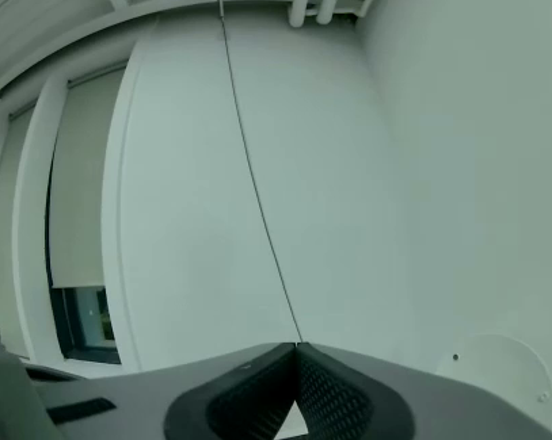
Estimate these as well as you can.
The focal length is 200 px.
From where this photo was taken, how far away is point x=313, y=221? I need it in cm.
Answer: 96.5 cm
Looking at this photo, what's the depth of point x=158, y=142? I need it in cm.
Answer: 99.6 cm
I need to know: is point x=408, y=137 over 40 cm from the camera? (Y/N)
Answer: Y
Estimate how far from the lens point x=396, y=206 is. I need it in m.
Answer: 1.011 m
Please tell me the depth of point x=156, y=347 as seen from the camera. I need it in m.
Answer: 0.811 m
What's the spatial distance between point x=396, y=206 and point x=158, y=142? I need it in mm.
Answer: 1318 mm
